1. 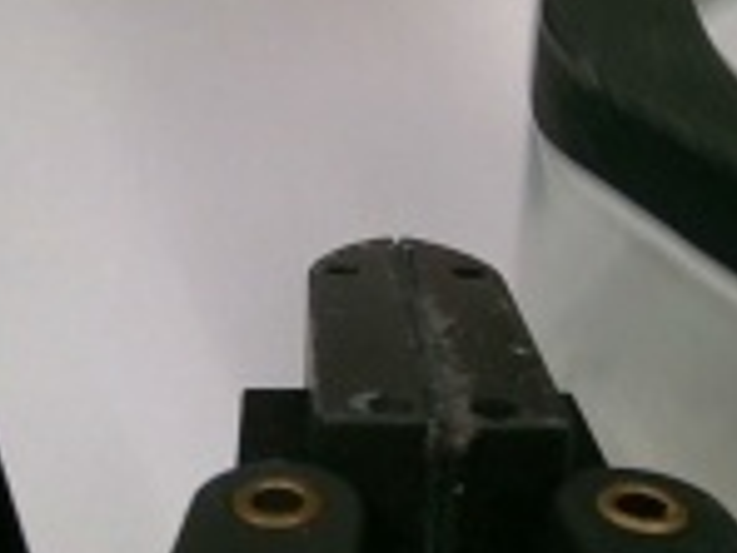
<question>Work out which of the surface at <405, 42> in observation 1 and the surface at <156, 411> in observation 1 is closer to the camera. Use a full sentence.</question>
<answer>Comparing the surface at <405, 42> in observation 1 with the surface at <156, 411> in observation 1, the nearer to the camera is the surface at <156, 411> in observation 1.</answer>
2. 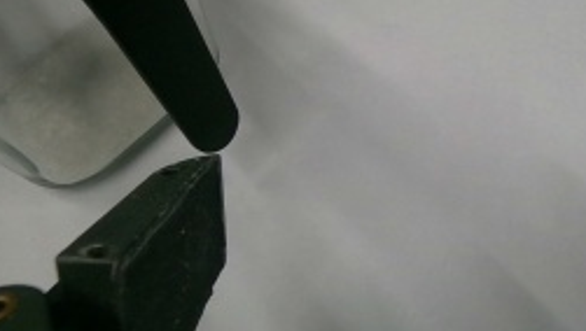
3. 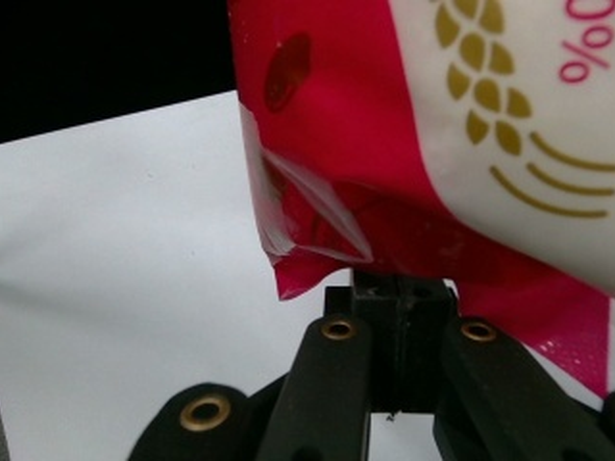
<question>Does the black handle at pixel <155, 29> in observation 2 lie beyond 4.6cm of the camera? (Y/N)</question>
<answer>Y</answer>
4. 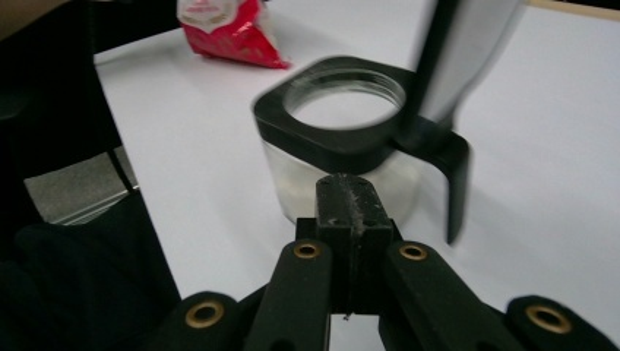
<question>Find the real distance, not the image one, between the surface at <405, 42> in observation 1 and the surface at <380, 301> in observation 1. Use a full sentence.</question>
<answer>The surface at <380, 301> in observation 1 lies at a distance from the surface at <405, 42> in observation 1 of about 14.9cm.</answer>
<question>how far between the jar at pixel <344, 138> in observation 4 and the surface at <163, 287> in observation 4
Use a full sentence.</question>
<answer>The 3D distance between the jar at pixel <344, 138> in observation 4 and the surface at <163, 287> in observation 4 comes to 25.9cm.</answer>
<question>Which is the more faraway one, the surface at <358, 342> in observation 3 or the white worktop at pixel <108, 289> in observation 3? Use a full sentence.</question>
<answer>Between the surface at <358, 342> in observation 3 and the white worktop at pixel <108, 289> in observation 3, the object deeper in the scene is the white worktop at pixel <108, 289> in observation 3.</answer>
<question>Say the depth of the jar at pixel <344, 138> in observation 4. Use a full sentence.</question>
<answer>Measured from the camera, the jar at pixel <344, 138> in observation 4 is 12.6cm away.</answer>
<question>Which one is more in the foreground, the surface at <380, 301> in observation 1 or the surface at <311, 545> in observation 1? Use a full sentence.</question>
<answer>The nearer to the camera, of the surface at <380, 301> in observation 1 and the surface at <311, 545> in observation 1, is the surface at <311, 545> in observation 1.</answer>
